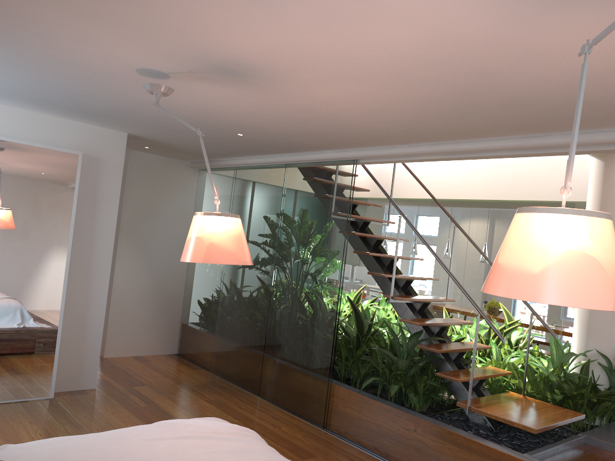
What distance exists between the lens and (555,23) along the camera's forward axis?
1732mm

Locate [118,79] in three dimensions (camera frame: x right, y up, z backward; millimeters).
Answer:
(-1088, 868, -3059)

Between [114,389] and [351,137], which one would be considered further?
[114,389]

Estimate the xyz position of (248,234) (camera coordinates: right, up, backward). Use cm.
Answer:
(-62, -4, -556)

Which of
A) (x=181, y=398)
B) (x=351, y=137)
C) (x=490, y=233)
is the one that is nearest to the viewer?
(x=351, y=137)

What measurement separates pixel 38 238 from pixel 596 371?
4.67 m

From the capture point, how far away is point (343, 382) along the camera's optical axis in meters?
4.73

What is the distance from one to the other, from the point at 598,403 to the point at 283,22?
3910mm

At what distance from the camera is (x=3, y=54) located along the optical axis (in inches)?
112

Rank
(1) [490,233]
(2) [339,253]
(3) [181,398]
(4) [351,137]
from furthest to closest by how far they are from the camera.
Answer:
(1) [490,233], (3) [181,398], (2) [339,253], (4) [351,137]

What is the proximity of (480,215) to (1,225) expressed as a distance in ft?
16.2

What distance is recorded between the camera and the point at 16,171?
13.8 feet

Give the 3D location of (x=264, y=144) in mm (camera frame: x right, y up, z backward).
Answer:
(-376, 750, -4667)

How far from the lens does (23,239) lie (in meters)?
4.27

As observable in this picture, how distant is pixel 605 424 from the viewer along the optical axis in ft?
14.2

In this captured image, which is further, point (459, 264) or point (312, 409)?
point (459, 264)

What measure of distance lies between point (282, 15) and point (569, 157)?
3.62 ft

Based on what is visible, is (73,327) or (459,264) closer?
(73,327)

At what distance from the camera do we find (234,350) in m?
5.53

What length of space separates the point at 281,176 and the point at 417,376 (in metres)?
2.27

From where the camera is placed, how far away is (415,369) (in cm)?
409

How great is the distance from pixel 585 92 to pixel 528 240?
1.39m

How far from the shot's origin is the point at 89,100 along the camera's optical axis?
3700 mm
